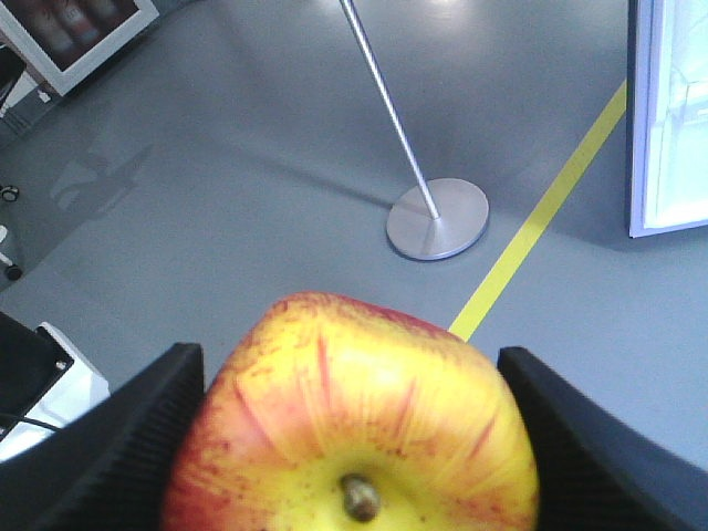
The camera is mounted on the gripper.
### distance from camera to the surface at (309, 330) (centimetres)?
The depth is 9.5 centimetres.

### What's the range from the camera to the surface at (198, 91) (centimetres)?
Depth: 256.8 centimetres.

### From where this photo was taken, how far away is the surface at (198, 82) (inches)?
103.2 inches.

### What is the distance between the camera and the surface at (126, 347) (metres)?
1.644 metres from the camera.

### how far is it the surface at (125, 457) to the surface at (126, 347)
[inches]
It's about 67.4 inches.

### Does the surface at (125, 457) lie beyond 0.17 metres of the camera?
No.

